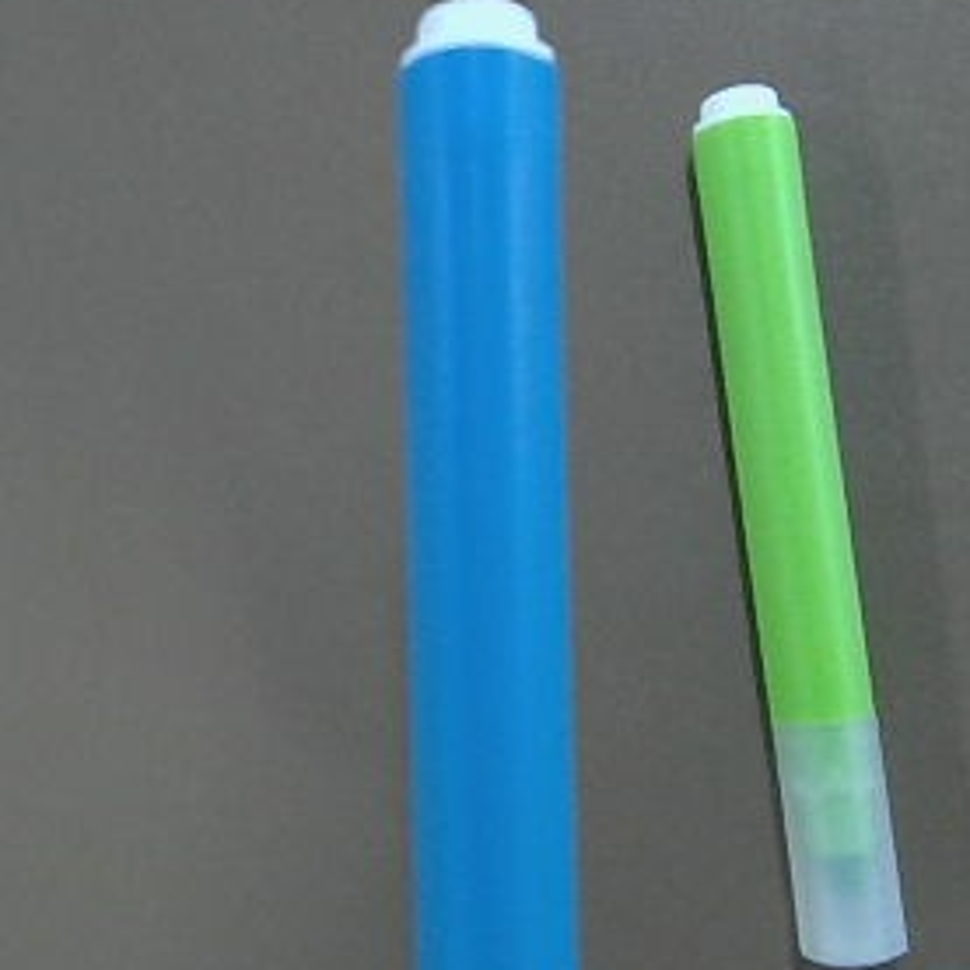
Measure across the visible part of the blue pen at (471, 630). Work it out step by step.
Actual size ≈ 1.4 cm
Endpoints: (409, 632), (567, 629)
Apparent size = √((567 − 409)² + (632 − 629)²) = 158 px
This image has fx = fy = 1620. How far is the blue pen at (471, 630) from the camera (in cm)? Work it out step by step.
Distance from the camera = focal length × actual size / apparent size = 1620 × 1.4 / 158 = 14.4 cm
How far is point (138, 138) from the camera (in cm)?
28.6
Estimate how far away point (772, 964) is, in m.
0.250
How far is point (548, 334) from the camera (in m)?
0.146
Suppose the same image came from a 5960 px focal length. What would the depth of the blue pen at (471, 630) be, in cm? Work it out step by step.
Distance from the camera = focal length × actual size / apparent size = 5960 × 1.4 / 158 = 52.8 cm
